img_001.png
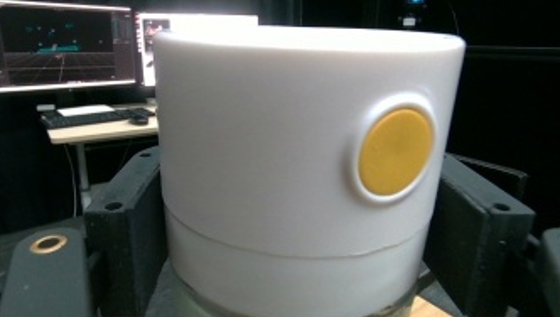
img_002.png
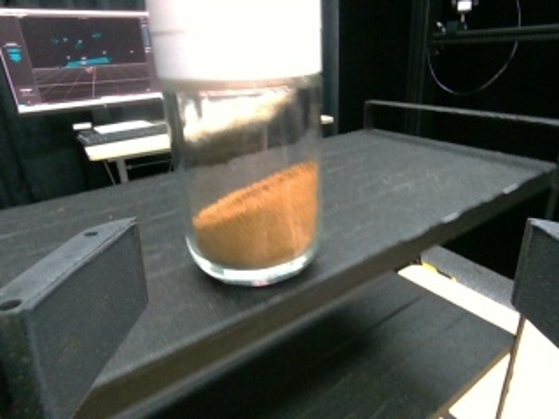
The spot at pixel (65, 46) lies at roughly 149.2 cm from the camera.
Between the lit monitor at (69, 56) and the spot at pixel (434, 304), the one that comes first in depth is the spot at pixel (434, 304).
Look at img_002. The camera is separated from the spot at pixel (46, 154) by 170.6 cm.
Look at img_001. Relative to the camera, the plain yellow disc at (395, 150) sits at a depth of 6.3 cm.
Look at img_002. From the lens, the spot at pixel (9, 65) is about 141.9 cm away.
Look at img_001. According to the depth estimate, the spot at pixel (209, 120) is 6.1 cm from the camera.
